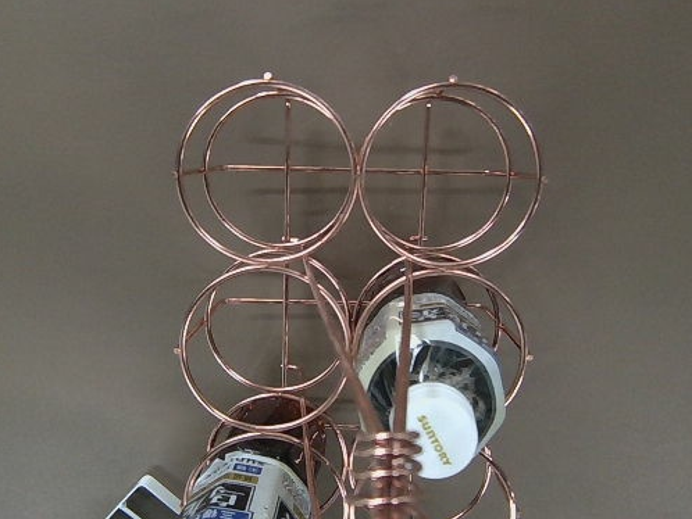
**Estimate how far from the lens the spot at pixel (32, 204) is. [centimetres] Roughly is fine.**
45 centimetres

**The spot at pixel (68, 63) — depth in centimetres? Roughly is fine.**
43 centimetres

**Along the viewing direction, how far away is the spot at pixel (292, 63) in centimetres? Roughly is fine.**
43 centimetres

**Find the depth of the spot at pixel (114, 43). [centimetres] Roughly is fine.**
43 centimetres

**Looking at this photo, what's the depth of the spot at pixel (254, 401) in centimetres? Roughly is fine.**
45 centimetres

